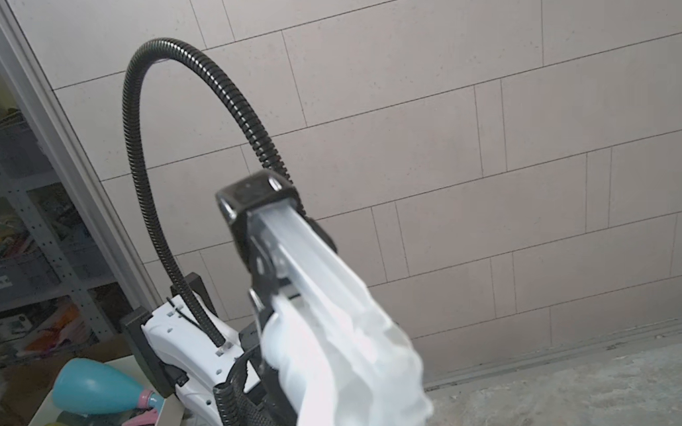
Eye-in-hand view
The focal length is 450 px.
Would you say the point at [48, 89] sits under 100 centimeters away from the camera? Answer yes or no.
yes

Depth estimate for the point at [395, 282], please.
73.0 centimeters

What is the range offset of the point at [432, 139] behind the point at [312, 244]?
52.5 centimeters

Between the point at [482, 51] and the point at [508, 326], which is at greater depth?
the point at [508, 326]

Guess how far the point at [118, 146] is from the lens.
63.7 centimeters

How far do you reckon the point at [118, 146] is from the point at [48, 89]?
9.8 centimeters

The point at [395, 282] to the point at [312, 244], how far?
63.9 centimeters

